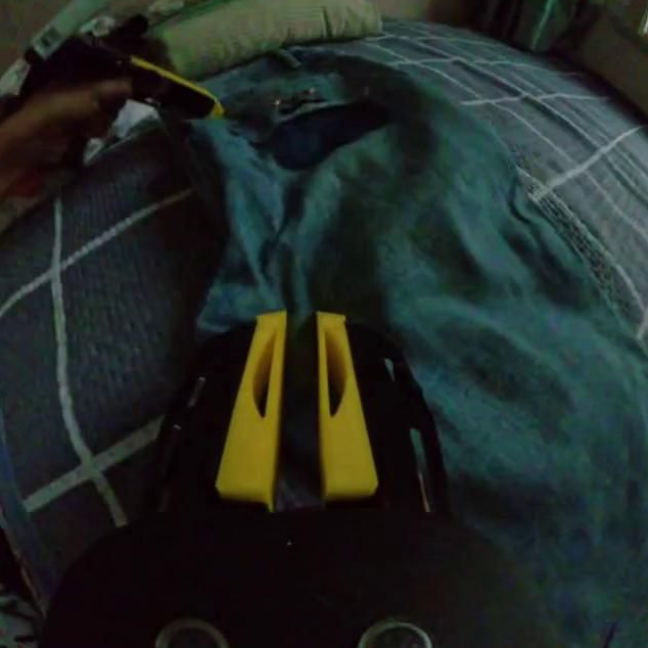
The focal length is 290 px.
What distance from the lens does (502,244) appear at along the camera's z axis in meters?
0.196

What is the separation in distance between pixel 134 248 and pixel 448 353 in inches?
10.04

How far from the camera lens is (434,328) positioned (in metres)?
0.162

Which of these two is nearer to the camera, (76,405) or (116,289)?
(76,405)

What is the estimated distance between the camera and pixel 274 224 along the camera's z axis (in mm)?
188

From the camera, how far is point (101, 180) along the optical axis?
0.251m

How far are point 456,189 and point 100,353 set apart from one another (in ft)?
0.953

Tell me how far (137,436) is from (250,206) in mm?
172

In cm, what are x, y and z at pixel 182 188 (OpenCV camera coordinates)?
(-13.7, -13.2, 24.2)

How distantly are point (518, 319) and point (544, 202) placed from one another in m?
0.187

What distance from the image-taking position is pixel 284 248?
182 mm

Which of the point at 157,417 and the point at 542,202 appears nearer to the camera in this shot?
the point at 157,417

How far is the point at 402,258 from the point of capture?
178 millimetres

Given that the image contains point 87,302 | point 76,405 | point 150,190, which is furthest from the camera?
point 150,190

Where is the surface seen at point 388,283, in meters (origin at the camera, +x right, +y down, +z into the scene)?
(0.039, -0.024, 0.170)

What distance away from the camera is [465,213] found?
18.7cm

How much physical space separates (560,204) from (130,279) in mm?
443

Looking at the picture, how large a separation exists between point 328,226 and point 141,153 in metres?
0.274

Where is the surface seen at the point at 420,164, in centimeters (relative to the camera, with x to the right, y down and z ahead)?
(7.7, -12.5, 20.0)

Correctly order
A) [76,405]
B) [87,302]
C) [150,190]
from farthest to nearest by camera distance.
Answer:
[150,190], [87,302], [76,405]

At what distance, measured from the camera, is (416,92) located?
0.215 meters

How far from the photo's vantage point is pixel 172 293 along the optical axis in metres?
0.195
